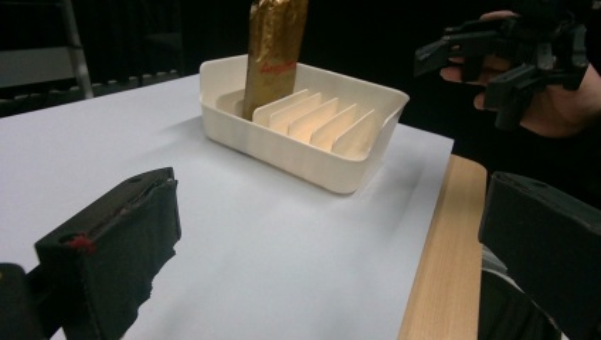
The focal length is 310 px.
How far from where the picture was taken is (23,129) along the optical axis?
363 mm

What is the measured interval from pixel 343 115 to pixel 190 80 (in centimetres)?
36.8

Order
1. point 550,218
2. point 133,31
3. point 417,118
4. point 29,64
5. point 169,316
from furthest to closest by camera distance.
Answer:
point 133,31
point 29,64
point 417,118
point 169,316
point 550,218

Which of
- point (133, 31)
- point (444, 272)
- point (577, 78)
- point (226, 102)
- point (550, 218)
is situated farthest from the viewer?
point (133, 31)

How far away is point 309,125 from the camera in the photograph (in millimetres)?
368

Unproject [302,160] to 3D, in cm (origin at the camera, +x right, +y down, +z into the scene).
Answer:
(0.2, -1.0, 33.1)

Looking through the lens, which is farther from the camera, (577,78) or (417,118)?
(417,118)

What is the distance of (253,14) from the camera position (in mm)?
314

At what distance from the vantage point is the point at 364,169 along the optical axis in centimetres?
32.1

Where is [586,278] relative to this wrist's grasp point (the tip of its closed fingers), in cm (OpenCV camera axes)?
(4.8, 1.4, -5.2)

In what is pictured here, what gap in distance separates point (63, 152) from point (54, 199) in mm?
86

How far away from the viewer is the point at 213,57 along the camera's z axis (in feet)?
5.072

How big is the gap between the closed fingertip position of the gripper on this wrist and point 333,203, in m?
0.215

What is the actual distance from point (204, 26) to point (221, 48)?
0.125 m

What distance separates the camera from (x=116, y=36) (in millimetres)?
2189

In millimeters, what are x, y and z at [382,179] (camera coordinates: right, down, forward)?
(100, 11, 380)

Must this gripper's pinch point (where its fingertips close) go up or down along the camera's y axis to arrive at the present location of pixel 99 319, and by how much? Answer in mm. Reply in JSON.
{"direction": "down", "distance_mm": 22}

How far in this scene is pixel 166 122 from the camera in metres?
0.429

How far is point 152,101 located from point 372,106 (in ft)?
1.117

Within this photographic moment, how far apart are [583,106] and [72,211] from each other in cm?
48.3

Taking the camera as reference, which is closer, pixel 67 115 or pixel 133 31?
pixel 67 115

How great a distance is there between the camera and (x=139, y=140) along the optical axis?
37.7 centimetres

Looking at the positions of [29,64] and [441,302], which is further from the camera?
[29,64]

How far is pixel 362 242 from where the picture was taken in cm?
28.0

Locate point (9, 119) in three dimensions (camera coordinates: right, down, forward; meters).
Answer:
(-0.361, -0.063, 0.378)

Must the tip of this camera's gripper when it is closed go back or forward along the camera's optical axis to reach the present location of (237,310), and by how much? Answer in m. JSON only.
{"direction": "forward", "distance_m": 0.095}

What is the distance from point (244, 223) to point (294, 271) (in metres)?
0.068
